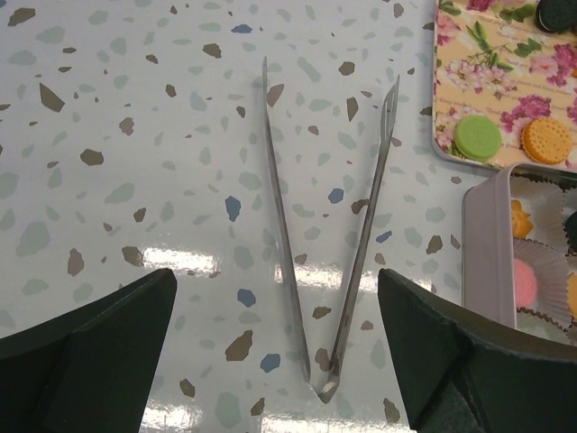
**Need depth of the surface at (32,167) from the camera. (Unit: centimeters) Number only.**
27.9

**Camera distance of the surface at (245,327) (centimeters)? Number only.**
26.5

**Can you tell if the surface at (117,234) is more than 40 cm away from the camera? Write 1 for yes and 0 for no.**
0

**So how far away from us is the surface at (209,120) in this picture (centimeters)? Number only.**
31.0

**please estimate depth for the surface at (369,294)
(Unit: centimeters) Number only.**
28.4

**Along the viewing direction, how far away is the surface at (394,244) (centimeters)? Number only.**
29.9

